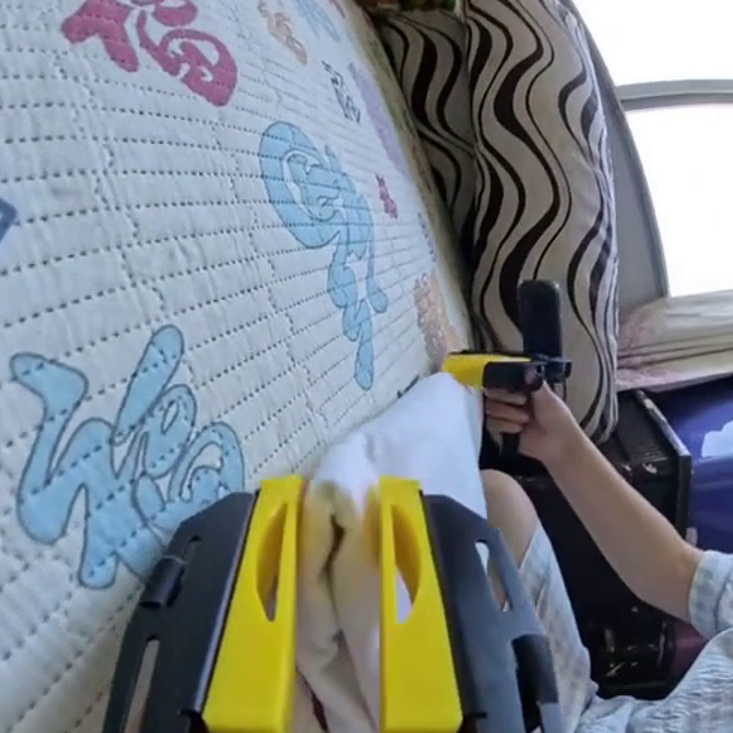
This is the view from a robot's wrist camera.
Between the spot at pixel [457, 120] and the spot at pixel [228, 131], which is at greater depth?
spot at pixel [457, 120]
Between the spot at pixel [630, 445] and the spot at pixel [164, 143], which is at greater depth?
spot at pixel [630, 445]
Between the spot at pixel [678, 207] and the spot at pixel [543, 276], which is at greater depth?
spot at pixel [678, 207]
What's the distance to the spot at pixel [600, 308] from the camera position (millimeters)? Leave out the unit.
784
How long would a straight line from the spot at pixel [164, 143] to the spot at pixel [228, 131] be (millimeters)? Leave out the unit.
53
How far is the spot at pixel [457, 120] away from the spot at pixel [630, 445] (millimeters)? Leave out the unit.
809
